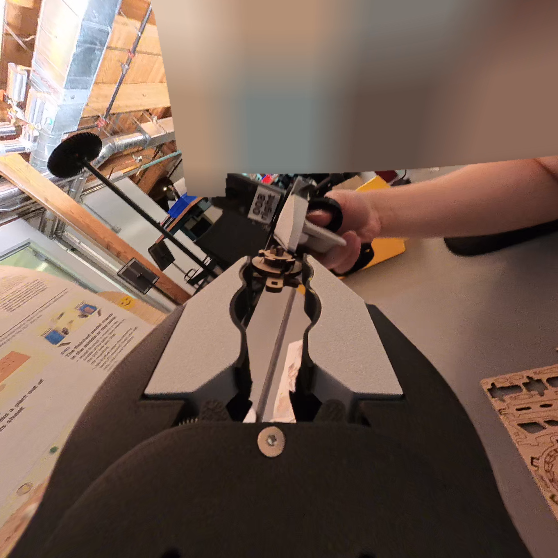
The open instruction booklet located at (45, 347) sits 31 cm from the camera.
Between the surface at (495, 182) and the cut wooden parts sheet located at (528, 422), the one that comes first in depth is the cut wooden parts sheet located at (528, 422).
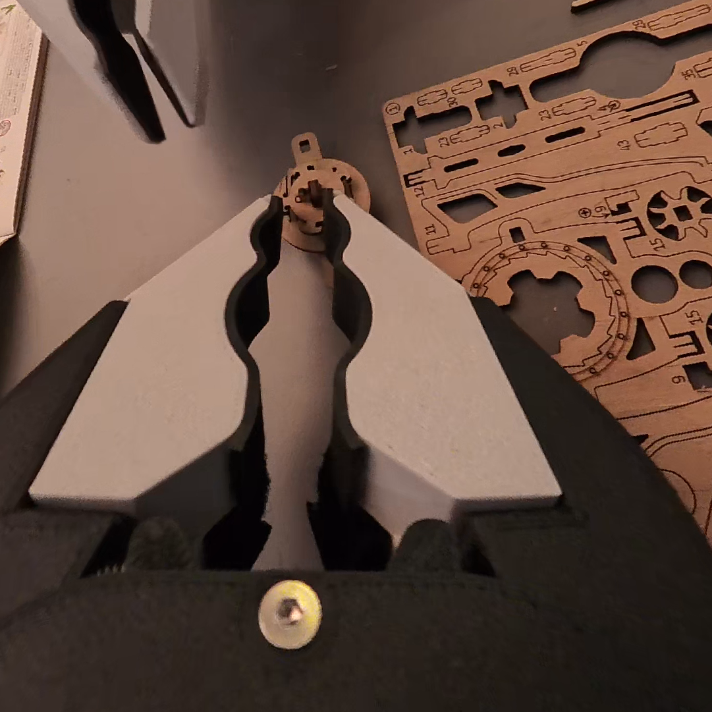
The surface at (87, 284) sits 19 cm from the camera.
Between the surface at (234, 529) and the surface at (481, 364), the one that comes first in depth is the surface at (481, 364).
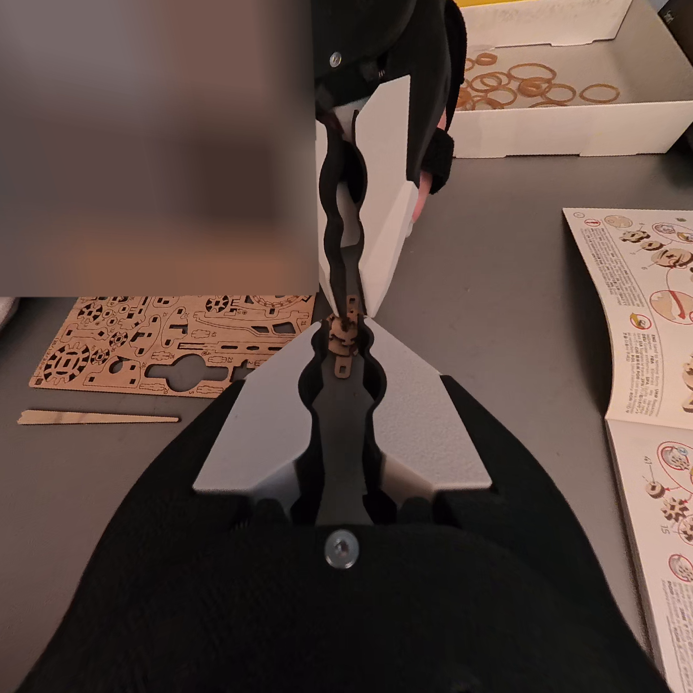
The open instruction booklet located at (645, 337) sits 14 cm from the camera.
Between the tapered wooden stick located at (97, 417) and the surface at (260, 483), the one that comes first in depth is the surface at (260, 483).
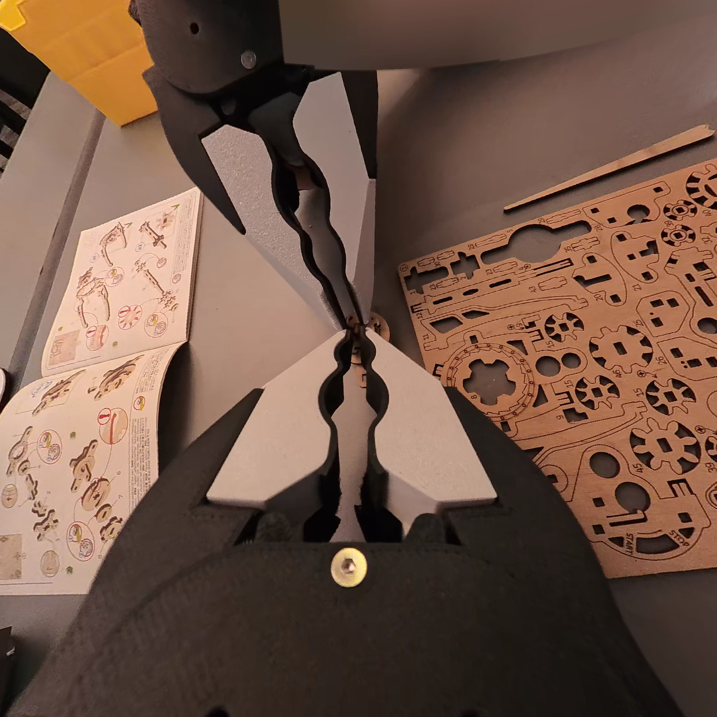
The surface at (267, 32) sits 12 cm from the camera.
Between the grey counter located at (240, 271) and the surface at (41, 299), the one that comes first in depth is the grey counter located at (240, 271).
